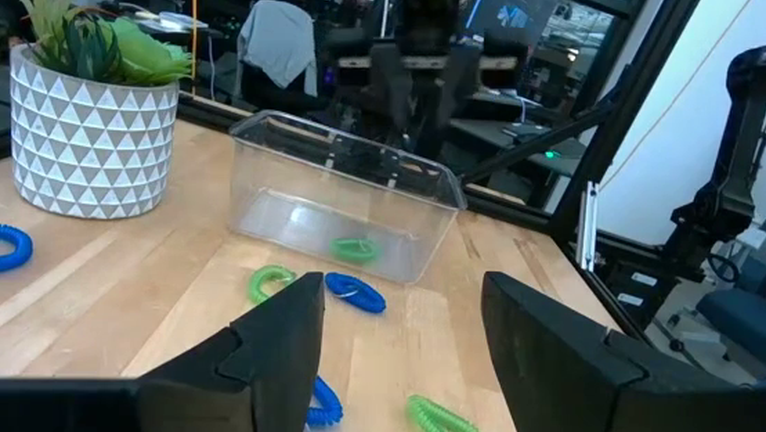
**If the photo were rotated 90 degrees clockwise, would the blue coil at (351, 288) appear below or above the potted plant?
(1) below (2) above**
1

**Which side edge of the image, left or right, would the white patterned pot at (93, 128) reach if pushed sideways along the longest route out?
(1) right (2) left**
1

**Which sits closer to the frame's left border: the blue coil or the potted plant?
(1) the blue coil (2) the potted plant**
2

